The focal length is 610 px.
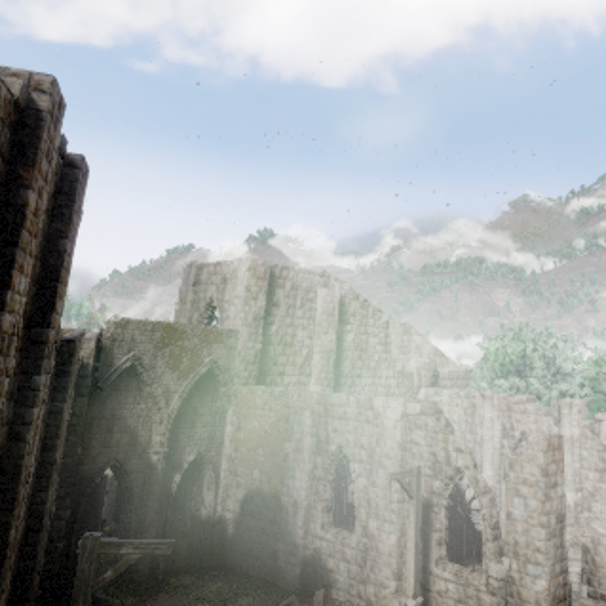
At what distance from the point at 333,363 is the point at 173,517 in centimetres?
1057

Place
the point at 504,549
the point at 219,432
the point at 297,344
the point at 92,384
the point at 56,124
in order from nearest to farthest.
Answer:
1. the point at 56,124
2. the point at 504,549
3. the point at 92,384
4. the point at 219,432
5. the point at 297,344

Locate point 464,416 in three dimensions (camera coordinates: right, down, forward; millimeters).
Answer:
(9785, 6449, 37195)

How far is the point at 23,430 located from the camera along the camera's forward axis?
46.9ft

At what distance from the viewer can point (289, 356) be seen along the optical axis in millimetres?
32471

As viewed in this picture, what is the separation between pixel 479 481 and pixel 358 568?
590 centimetres

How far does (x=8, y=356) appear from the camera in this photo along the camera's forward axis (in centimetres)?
1110

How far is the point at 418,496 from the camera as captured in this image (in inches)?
785

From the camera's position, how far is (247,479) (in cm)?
2872

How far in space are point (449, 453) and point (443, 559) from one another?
130 inches

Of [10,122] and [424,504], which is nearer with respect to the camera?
[10,122]

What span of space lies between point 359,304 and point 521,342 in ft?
69.5

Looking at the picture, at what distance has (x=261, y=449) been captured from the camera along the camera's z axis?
28412mm

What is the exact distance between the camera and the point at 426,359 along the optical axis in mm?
39614

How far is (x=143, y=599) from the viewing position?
81.9ft

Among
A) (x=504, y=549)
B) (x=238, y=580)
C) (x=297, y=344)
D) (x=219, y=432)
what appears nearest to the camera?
(x=504, y=549)

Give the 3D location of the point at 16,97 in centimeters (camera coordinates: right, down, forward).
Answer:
(-458, -337, 990)

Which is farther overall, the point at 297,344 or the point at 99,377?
the point at 297,344

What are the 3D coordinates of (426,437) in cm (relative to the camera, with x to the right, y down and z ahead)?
(441, 445, 2197)

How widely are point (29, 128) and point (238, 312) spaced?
20314 mm

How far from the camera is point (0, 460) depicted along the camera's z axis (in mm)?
14002

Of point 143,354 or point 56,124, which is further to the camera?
point 143,354

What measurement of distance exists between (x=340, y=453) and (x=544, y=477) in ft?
28.6
